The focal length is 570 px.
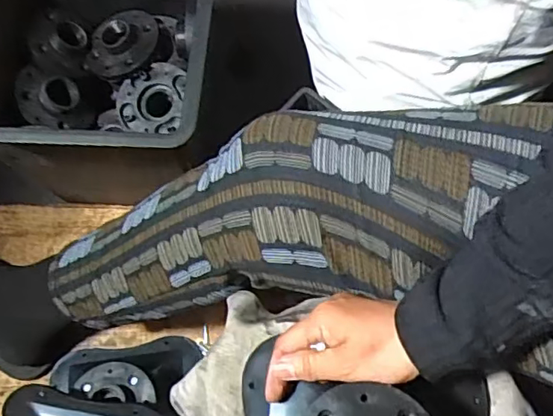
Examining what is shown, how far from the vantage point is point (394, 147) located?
412mm

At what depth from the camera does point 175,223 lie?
48.9cm

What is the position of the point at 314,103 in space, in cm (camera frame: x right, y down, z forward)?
(4.7, -12.6, 68.8)

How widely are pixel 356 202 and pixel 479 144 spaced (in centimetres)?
9.6

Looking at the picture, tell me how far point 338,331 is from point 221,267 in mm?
129

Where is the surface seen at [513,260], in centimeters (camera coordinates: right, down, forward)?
(14.3, 3.2, 34.2)

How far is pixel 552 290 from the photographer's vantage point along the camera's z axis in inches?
13.26

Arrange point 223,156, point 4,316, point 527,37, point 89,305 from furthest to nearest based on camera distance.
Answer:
point 4,316
point 89,305
point 527,37
point 223,156

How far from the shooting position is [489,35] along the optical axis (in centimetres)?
52.4

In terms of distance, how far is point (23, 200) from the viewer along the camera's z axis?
78.0 cm

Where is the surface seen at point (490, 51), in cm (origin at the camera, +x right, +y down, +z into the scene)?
(20.5, -15.0, 54.3)

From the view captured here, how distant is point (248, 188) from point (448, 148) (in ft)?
0.497

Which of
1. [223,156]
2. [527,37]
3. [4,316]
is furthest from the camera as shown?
[4,316]

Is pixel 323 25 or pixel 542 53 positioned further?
pixel 323 25

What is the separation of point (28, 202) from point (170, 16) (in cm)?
31.9

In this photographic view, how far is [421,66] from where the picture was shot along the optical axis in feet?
1.879

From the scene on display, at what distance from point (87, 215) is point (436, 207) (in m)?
0.536

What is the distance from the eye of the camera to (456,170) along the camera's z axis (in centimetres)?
39.6

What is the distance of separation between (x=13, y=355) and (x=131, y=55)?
14.98 inches

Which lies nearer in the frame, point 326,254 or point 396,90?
point 326,254

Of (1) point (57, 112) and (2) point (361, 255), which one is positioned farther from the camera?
(1) point (57, 112)

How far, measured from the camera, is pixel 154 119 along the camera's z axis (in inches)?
27.13

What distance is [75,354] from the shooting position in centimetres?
71.6
